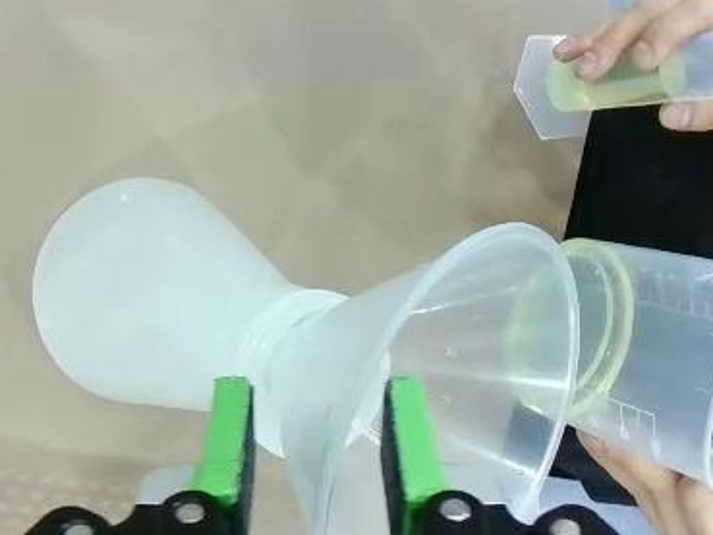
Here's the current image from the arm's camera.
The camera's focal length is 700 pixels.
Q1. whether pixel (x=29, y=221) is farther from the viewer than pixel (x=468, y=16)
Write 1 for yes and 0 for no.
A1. 0

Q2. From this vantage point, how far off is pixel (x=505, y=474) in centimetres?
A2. 18.6 centimetres

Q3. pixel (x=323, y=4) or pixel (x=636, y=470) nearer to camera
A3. Pixel (x=636, y=470)

